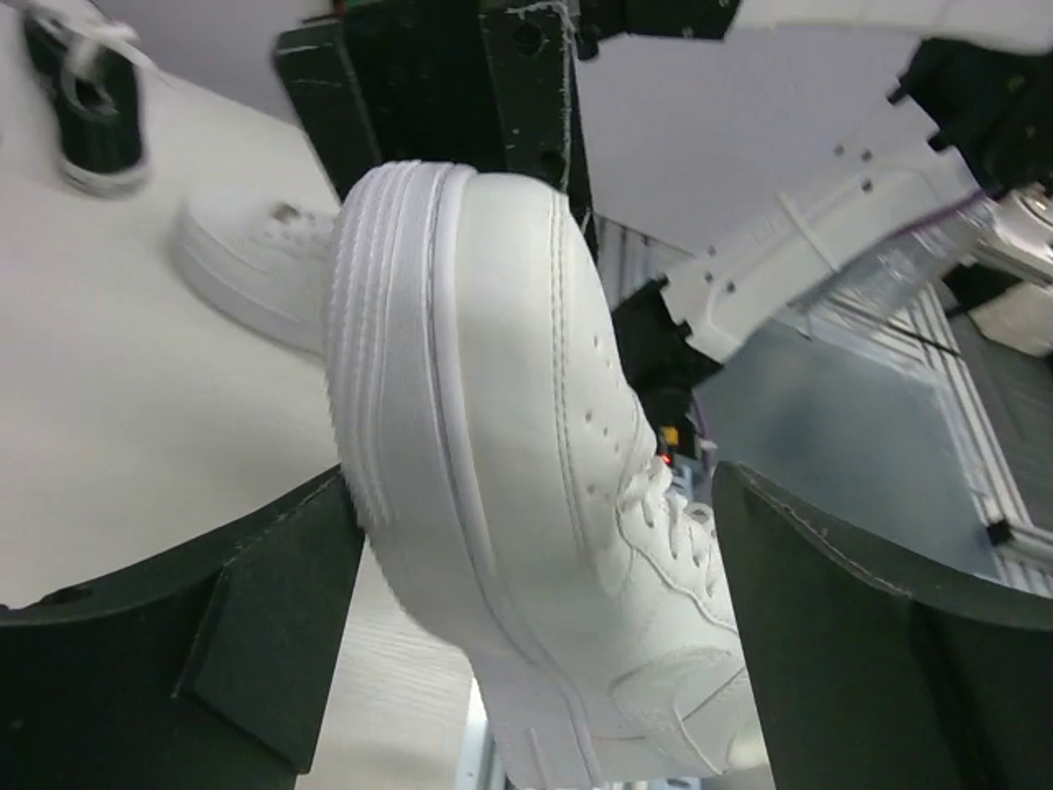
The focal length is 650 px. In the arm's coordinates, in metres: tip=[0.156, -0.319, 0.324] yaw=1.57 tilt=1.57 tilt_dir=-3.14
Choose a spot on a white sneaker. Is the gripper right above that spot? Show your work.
White sneaker: pixel (532, 534)
Spot straight below the gripper: (539, 478)
Offset right in the picture ≈ -0.001 m
Offset up in the picture ≈ -0.012 m
Picture right, in the arm's axes = (cos(yaw), sin(yaw)) = (cos(1.57), sin(1.57)) = (0.001, 1.000)
Picture up, in the arm's axes = (-sin(yaw), cos(yaw)) = (-1.000, 0.001)
Move = offset right × picture right + offset up × picture up = -0.001 × (0.001, 1.000) + (-0.012) × (-1.000, 0.001) = (0.012, -0.001) m
Target = tip + move = (0.156, -0.319) + (0.012, -0.001) = (0.168, -0.320) m
Distance to move = √(0.012² + (-0.001)²) = 0.012 m
Lined up (within 0.02 m)? 0.012 < 0.02, so yes
